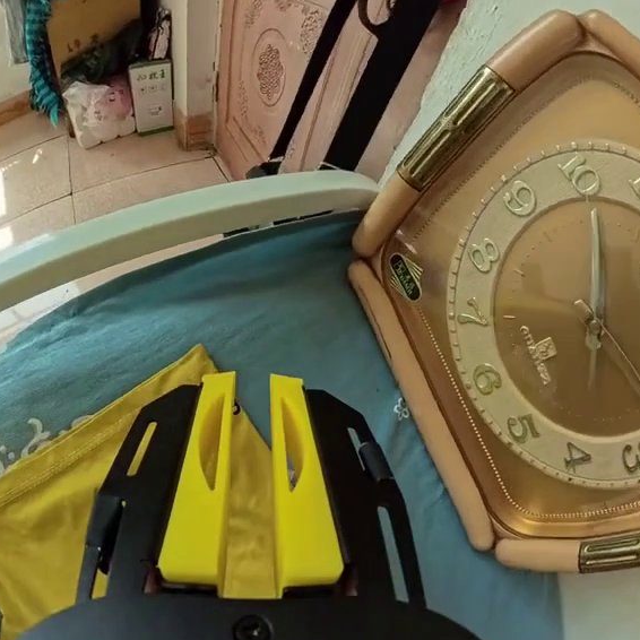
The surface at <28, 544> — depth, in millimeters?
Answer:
141 millimeters
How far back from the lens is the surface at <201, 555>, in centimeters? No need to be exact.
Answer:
5 centimeters
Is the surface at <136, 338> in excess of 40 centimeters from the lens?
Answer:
no
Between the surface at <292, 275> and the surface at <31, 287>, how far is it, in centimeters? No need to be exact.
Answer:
26 centimeters
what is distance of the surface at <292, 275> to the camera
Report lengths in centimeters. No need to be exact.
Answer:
35 centimeters
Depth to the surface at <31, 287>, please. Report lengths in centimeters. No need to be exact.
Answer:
19 centimeters
